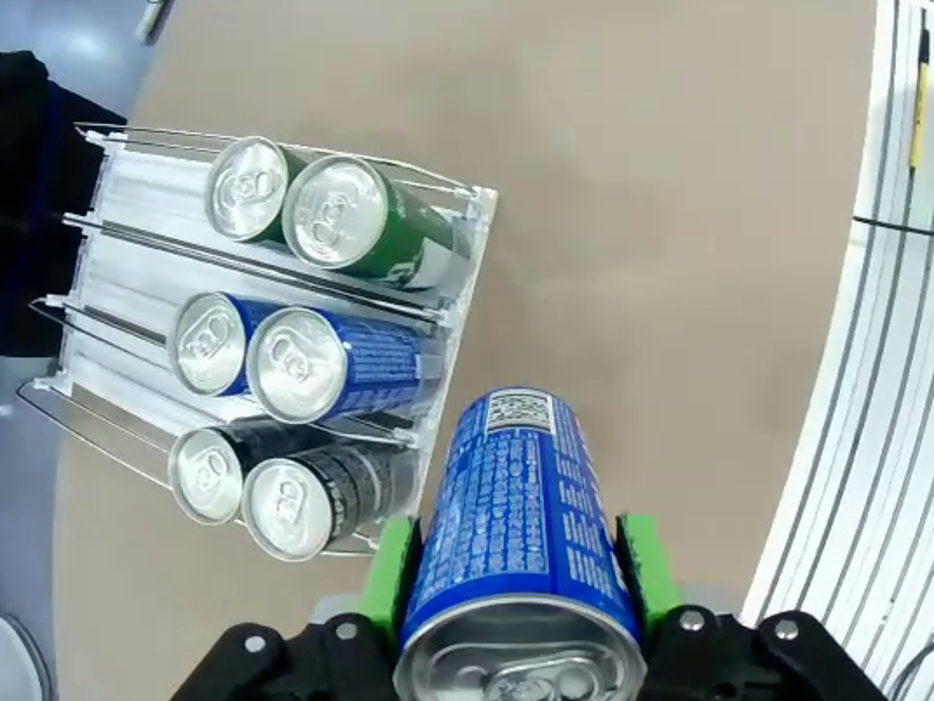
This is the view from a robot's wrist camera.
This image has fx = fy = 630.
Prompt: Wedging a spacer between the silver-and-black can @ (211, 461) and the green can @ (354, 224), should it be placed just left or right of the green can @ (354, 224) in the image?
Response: left

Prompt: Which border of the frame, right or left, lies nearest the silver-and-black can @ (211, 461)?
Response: left

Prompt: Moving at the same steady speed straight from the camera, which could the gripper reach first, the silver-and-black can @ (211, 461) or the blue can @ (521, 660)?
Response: the blue can

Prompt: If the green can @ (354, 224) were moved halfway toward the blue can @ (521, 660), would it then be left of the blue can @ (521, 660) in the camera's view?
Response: yes

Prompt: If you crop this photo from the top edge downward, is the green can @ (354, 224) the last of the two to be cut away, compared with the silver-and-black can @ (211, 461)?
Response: no

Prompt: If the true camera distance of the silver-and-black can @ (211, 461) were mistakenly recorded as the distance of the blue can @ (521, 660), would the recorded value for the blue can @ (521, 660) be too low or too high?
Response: too high

